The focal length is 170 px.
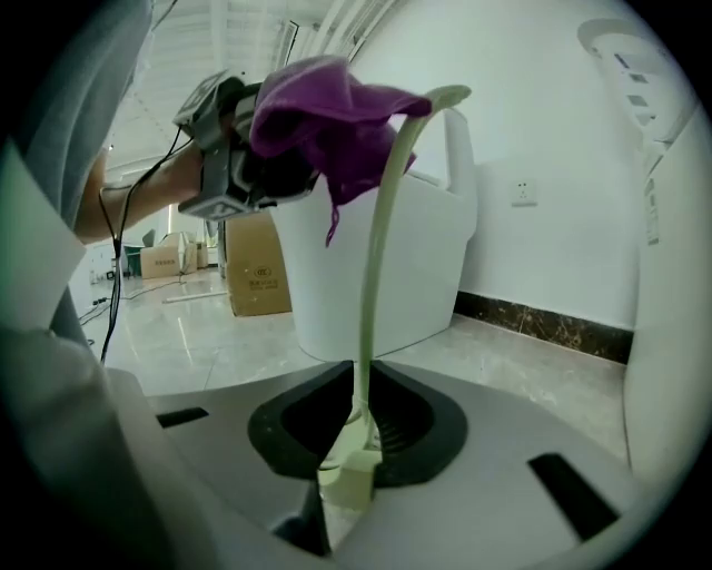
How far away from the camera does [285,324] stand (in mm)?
561

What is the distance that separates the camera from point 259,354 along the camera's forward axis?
362 millimetres

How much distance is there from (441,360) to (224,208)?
47.3 centimetres

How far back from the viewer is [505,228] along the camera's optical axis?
17.38 inches

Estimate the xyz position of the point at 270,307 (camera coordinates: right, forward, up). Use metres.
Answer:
(-0.377, 0.660, -0.120)

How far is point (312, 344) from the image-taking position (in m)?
0.354

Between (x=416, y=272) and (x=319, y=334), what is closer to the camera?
(x=319, y=334)

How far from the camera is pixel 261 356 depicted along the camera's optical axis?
0.355 meters

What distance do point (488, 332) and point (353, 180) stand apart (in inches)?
23.99

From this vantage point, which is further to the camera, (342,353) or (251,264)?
(251,264)

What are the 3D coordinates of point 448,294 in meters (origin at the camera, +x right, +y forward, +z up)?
(0.266, 0.461, -0.044)

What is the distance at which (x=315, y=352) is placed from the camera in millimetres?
357

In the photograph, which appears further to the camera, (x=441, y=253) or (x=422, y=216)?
(x=441, y=253)

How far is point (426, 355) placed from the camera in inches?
14.88

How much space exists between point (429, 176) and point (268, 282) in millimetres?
666

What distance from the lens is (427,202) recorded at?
1.102 ft

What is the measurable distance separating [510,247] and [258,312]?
0.978m
